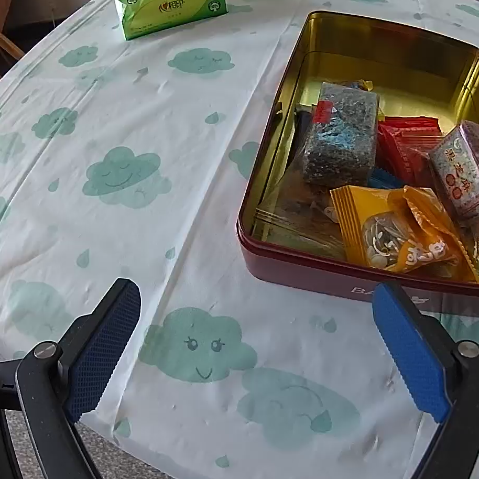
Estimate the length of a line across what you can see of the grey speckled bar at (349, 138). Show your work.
True size: about 3.5 cm
Edge pixels: (309, 132), (376, 143)
Size in the image = sqrt((376 - 309)^2 + (143 - 132)^2) = 68 px
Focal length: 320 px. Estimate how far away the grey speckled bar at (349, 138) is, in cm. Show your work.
Distance from the camera = focal length * true size / size in the image = 320 * 3.5 / 68 = 16.5 cm
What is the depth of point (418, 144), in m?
0.192
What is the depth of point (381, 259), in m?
0.143
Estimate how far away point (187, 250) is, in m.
0.200
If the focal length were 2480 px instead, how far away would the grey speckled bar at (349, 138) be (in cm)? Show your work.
Distance from the camera = focal length * true size / size in the image = 2480 * 3.5 / 68 = 127.6 cm
